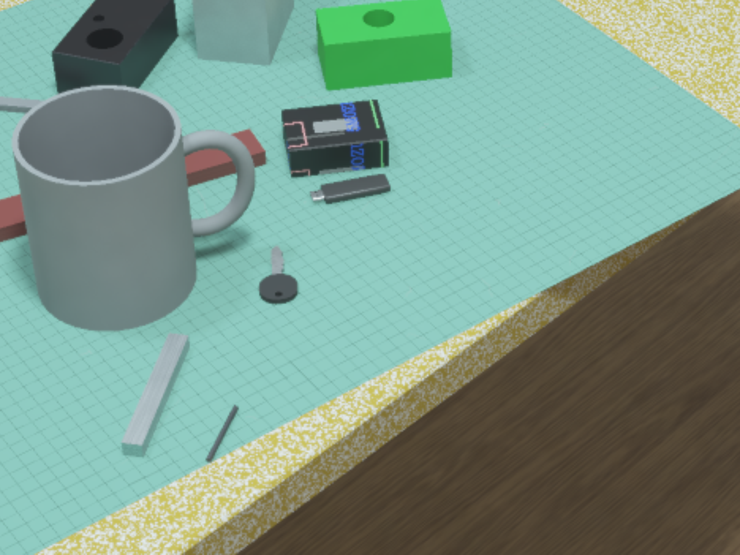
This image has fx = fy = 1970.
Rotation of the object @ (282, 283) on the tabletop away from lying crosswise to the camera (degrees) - 78°
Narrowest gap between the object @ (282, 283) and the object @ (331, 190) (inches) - 1.7 in
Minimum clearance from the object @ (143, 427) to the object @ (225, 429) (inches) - 1.2 in
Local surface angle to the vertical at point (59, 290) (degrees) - 0°
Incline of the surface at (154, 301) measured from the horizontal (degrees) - 90°
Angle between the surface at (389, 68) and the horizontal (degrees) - 90°
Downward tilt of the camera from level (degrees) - 41°
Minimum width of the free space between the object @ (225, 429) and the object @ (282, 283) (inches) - 3.1 in
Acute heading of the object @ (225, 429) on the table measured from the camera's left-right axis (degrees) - 72°
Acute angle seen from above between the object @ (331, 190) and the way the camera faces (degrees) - 76°
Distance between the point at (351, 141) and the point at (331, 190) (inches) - 1.3 in
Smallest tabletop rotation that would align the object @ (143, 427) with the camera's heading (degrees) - 14°
